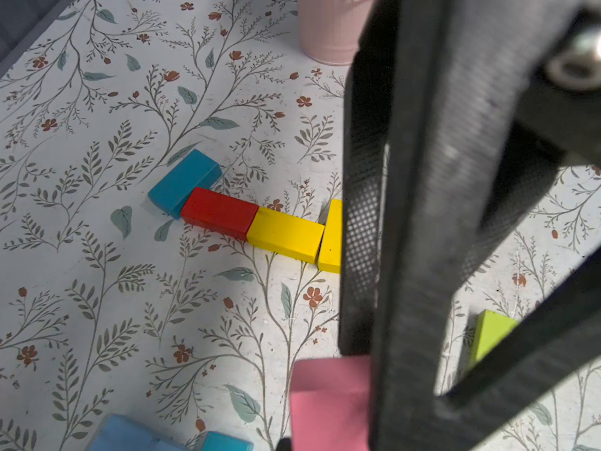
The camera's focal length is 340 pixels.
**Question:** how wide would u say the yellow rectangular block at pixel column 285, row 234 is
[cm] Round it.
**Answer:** 3 centimetres

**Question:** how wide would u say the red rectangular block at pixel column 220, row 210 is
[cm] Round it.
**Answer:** 3 centimetres

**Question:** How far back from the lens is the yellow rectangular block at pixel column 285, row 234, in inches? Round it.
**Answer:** 11 inches

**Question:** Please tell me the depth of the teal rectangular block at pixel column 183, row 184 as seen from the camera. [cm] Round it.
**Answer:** 30 centimetres

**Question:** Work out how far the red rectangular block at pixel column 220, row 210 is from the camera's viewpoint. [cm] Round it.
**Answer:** 29 centimetres

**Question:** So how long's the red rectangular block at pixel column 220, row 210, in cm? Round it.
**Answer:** 6 centimetres

